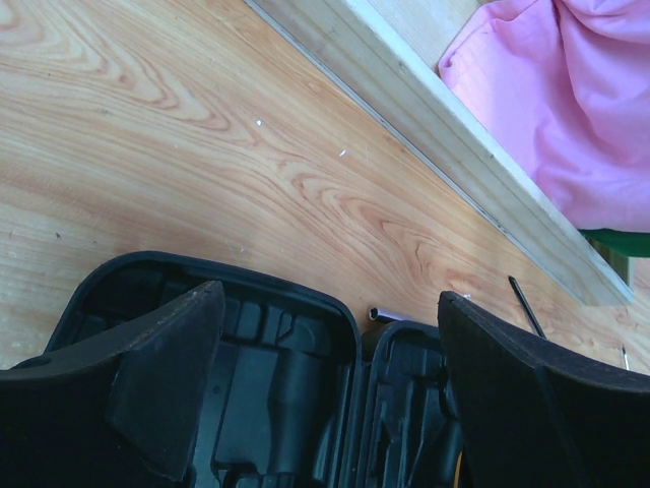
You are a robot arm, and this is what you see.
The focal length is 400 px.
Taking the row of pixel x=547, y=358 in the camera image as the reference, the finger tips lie above it.
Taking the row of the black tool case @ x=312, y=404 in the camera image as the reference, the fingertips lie above it.
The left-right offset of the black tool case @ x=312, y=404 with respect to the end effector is 0.009 metres left.
